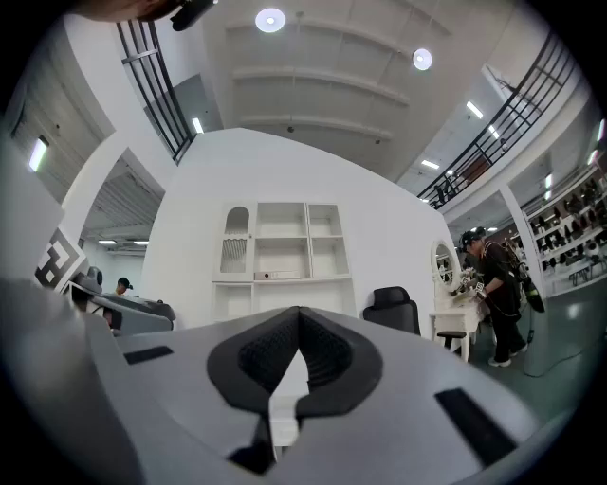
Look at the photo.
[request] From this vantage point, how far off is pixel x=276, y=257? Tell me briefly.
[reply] Close to 4.1 feet.
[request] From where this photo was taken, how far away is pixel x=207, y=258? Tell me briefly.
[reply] Close to 3.8 feet.
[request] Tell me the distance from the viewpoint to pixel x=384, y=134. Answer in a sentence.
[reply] Its depth is about 13.1 feet.
